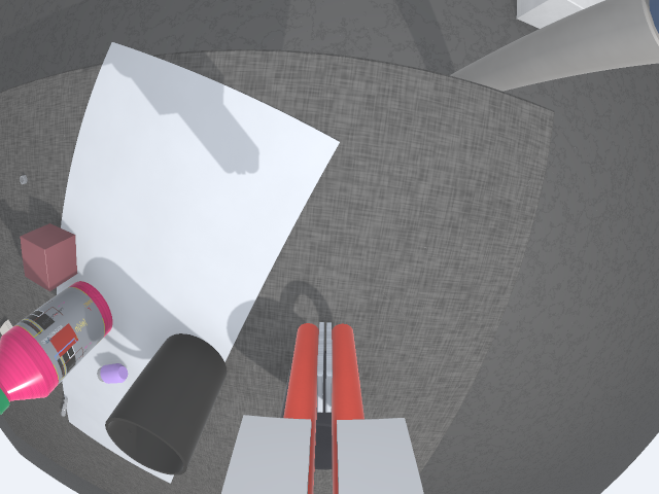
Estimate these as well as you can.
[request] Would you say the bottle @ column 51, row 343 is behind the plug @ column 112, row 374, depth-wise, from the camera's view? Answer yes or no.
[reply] no
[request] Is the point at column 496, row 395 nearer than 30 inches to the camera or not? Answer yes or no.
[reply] no
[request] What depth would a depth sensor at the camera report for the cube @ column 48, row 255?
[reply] 8.1 inches or so.
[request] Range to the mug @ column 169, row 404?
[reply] I'd say 7.5 inches.
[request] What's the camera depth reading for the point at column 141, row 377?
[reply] It's roughly 8.3 inches from the lens.
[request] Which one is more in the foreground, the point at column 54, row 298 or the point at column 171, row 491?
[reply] The closer one is the point at column 54, row 298.
